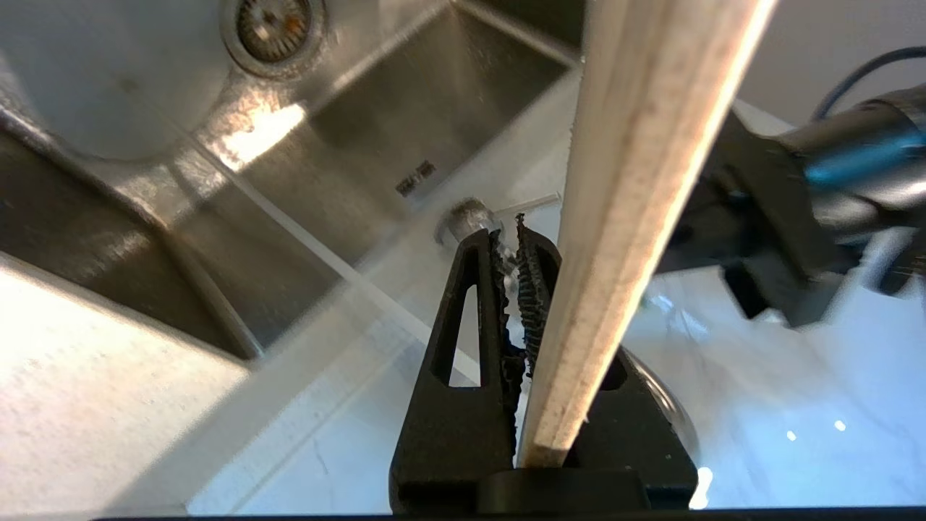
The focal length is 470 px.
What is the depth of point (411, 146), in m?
0.526
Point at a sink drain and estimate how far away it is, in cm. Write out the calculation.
Pixel: (271, 27)
Edge pixels: (223, 38), (321, 38)
Apparent size = 321 − 223 = 98 px
Physical size ≈ 10.4 cm
Depth = focal length × physical size / apparent size = 470 × 10.4 / 98 = 49.9 cm
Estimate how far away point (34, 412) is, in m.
0.291
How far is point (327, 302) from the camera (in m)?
0.468
